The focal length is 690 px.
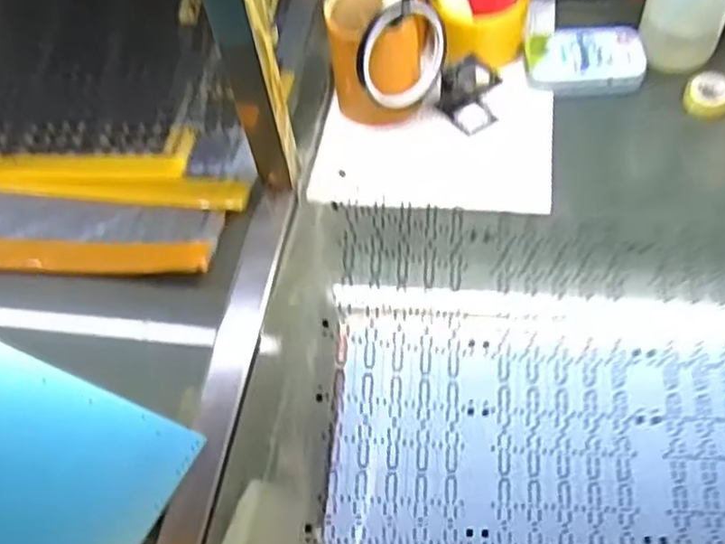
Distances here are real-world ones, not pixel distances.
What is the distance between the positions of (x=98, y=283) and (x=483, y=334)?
1.220 ft

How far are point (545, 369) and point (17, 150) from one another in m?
0.560

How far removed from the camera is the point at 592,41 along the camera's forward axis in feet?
2.275

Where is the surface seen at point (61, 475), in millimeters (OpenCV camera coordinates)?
(-328, 224, 758)

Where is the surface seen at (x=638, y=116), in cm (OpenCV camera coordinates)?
(28.5, -15.8, 71.9)

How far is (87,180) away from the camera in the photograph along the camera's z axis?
0.664 meters

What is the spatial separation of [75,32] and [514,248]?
623 mm

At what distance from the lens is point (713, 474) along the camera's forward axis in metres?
0.376

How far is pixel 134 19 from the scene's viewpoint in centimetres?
81.5

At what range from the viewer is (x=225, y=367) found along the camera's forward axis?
53.1 cm

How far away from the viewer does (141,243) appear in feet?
1.993

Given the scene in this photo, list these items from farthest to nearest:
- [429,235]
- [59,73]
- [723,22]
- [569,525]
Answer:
1. [59,73]
2. [723,22]
3. [429,235]
4. [569,525]

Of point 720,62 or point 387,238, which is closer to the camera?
point 387,238

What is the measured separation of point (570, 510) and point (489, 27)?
0.490 m

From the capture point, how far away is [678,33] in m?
0.668

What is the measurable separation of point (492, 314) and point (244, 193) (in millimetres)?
301

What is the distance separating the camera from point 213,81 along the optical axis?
72.8 centimetres

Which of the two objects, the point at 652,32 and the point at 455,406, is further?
the point at 652,32

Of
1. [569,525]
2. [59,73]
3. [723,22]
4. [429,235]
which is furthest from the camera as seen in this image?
[59,73]

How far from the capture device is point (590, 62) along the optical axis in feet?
2.228

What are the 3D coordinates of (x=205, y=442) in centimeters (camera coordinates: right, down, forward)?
(-11.3, 12.4, 49.8)

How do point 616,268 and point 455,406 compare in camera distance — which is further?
point 616,268

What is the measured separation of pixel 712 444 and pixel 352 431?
20.5 centimetres
